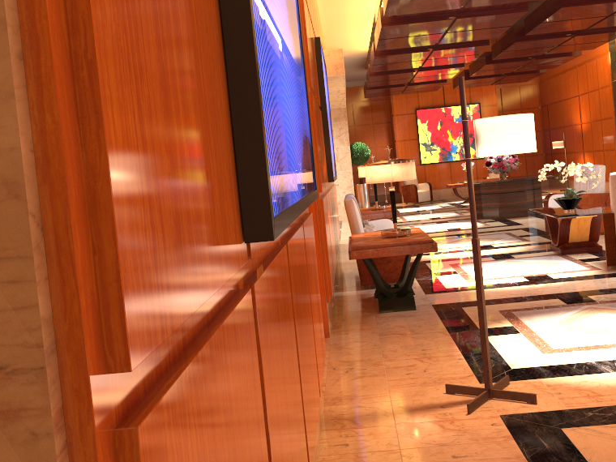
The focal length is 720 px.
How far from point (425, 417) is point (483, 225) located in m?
9.58

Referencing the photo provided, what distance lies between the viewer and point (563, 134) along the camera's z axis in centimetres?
2004

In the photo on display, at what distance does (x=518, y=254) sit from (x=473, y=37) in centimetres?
501

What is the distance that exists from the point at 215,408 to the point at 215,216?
0.29 meters

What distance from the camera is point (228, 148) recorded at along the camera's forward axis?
4.23 ft

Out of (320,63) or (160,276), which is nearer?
(160,276)

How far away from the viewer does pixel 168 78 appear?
88cm

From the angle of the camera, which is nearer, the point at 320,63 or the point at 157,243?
the point at 157,243

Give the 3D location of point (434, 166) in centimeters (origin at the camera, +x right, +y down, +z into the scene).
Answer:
(393, -200, 2211)

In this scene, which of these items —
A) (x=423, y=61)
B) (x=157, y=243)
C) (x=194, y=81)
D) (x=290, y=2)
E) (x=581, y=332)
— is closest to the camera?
(x=157, y=243)

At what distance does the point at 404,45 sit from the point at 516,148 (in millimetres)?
9338

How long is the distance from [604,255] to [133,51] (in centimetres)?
805

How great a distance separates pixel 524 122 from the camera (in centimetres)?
348

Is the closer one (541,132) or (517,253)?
(517,253)

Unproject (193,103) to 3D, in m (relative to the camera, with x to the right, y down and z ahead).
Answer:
(-0.16, -0.18, 1.02)

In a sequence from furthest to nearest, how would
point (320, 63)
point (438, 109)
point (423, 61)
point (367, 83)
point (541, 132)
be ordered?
point (541, 132)
point (438, 109)
point (367, 83)
point (423, 61)
point (320, 63)

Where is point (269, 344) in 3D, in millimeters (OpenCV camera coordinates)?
(-85, 249, 1600)

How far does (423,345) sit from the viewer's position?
194 inches

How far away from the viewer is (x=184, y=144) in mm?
937

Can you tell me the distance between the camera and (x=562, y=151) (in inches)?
866

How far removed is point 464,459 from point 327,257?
2.62 meters

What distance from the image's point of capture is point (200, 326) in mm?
1038

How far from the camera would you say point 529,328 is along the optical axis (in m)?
5.07
